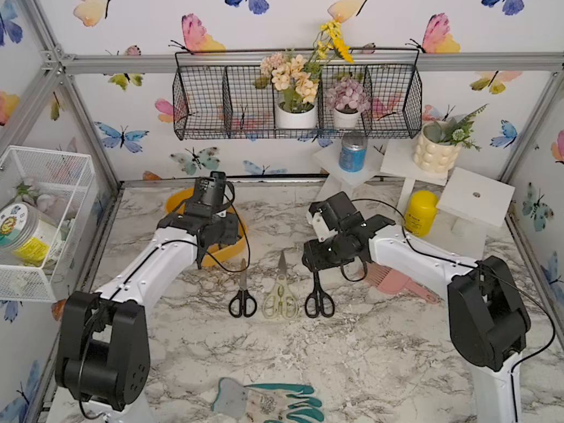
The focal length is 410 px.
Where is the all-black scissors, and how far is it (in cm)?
(317, 303), 98.3 cm
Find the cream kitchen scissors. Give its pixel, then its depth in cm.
(281, 300), 98.3 cm
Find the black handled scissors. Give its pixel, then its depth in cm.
(244, 302), 98.3 cm
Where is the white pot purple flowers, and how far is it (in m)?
(348, 99), 0.898 m
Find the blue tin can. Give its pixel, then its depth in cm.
(354, 147), 98.5 cm
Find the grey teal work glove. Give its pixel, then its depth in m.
(258, 406), 0.821 m
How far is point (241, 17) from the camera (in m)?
0.90
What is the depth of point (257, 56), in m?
0.91
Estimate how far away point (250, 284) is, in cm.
101.8
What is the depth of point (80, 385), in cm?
48.3
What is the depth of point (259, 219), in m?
1.15
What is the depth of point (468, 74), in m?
1.02
